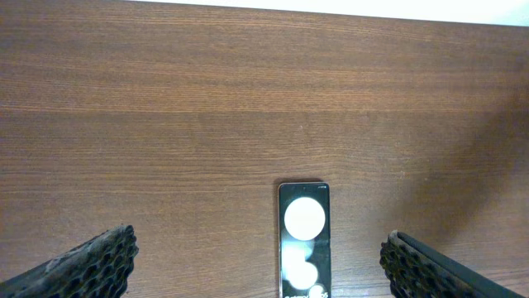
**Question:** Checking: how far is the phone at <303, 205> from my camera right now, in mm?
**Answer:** 364mm

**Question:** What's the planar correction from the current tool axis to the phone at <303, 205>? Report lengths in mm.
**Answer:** 53mm to the right; 156mm down

